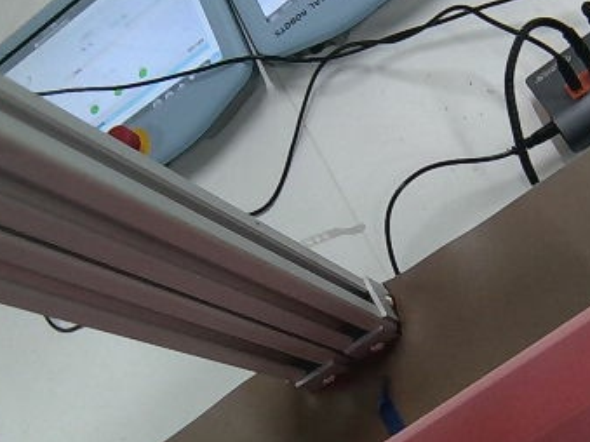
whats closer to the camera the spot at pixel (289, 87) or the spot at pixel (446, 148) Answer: The spot at pixel (446, 148).
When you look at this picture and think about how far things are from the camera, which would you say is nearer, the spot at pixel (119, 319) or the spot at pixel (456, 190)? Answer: The spot at pixel (119, 319).
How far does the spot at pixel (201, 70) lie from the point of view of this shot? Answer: 67.3 cm.
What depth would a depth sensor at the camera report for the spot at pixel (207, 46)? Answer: 69.1 cm.
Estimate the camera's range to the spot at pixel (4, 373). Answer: 74.8 cm.
